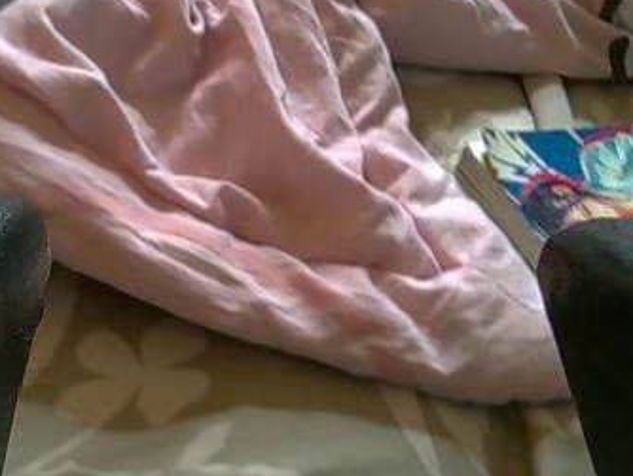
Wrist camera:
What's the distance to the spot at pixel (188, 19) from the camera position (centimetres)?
about 30.7 centimetres
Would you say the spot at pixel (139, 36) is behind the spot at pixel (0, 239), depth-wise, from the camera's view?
yep
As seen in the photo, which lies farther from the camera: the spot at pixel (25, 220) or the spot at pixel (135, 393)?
the spot at pixel (135, 393)
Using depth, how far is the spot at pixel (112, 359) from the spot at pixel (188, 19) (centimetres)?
about 14.1 centimetres
